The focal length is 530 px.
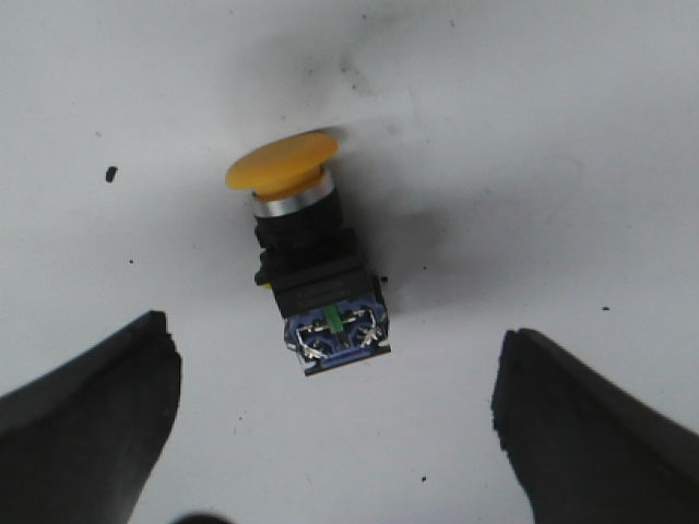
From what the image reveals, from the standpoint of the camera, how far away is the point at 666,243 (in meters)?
0.209

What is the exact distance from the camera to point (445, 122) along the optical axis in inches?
7.59

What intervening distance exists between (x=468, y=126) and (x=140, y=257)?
131mm

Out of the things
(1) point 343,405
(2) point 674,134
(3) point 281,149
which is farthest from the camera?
(1) point 343,405

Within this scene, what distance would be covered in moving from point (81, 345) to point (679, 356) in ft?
0.794

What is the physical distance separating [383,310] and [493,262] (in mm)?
53

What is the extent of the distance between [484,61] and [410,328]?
0.342 ft

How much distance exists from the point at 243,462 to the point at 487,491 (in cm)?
10.9

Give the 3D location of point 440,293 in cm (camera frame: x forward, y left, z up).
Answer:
(21.2, -3.6, -2.2)

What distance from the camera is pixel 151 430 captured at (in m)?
0.101

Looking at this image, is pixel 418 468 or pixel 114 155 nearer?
pixel 114 155

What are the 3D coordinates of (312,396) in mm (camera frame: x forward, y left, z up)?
(223, 15, -66)

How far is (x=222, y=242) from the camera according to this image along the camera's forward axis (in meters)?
0.203

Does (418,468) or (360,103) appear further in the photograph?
(418,468)

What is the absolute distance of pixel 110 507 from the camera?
0.088 m

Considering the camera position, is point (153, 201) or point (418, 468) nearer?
point (153, 201)

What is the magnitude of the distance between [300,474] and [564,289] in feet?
0.445

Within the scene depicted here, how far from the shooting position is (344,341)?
0.614 feet

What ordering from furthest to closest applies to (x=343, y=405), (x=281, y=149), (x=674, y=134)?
1. (x=343, y=405)
2. (x=674, y=134)
3. (x=281, y=149)

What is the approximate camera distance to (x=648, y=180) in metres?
0.201

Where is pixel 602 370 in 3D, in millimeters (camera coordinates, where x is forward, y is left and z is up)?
(224, -104, -55)

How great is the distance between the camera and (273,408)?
0.224m

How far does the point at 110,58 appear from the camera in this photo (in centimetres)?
18.3
